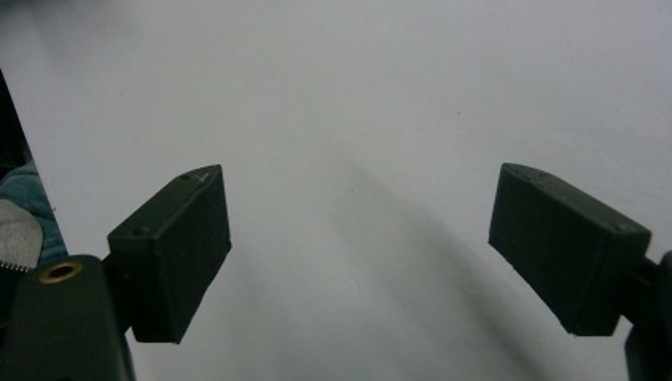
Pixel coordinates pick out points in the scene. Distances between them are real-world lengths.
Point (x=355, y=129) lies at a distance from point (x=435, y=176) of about 4.5 centimetres.
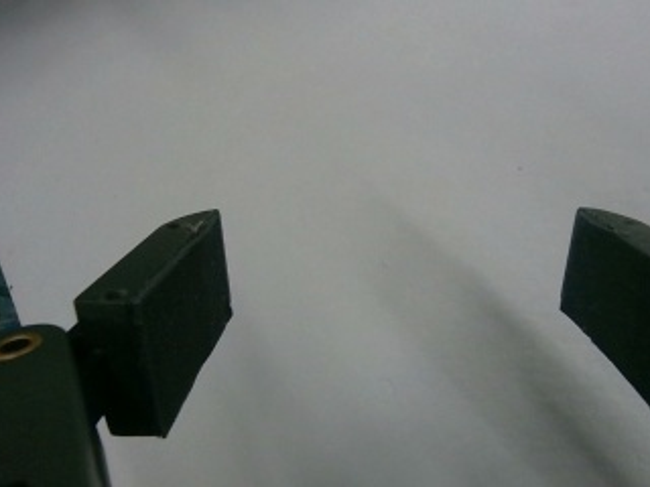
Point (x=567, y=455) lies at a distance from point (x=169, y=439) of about 12.4 centimetres.
